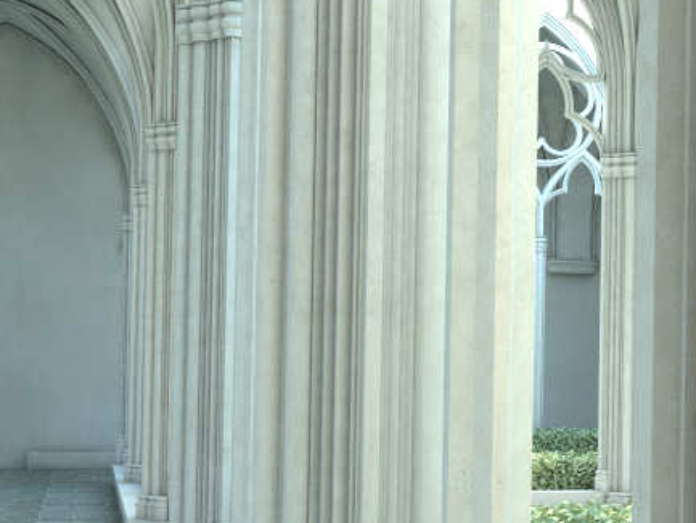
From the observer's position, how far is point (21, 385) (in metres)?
25.8

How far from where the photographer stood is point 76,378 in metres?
26.0

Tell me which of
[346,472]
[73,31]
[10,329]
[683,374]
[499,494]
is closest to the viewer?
[683,374]

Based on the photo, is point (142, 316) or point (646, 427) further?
point (142, 316)

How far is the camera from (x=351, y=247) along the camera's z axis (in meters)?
4.48

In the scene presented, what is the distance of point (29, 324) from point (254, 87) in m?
19.1

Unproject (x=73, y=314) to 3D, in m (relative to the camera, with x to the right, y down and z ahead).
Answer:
(-4.84, 0.97, 26.05)

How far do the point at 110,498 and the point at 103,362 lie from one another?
6.48m

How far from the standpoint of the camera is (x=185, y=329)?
9.18 m

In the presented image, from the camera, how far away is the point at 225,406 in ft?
29.2

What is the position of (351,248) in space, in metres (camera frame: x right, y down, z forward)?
(0.01, -0.04, 4.48)

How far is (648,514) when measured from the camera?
1.26 m

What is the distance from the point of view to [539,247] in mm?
23242

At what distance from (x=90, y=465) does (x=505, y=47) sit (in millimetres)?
23565

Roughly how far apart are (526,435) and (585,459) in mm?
12073

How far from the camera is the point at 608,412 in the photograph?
1444cm

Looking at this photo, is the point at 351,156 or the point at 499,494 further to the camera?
the point at 351,156

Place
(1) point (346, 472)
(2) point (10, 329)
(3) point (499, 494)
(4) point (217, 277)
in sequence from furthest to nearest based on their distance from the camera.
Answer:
(2) point (10, 329)
(4) point (217, 277)
(1) point (346, 472)
(3) point (499, 494)

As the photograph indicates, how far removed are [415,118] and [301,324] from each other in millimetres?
761

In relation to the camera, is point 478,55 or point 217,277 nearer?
point 478,55

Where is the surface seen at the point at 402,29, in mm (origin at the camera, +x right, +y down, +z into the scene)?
(176, -728, 4560)

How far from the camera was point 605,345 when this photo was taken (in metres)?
14.5

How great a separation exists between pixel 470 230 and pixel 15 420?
77.6 feet
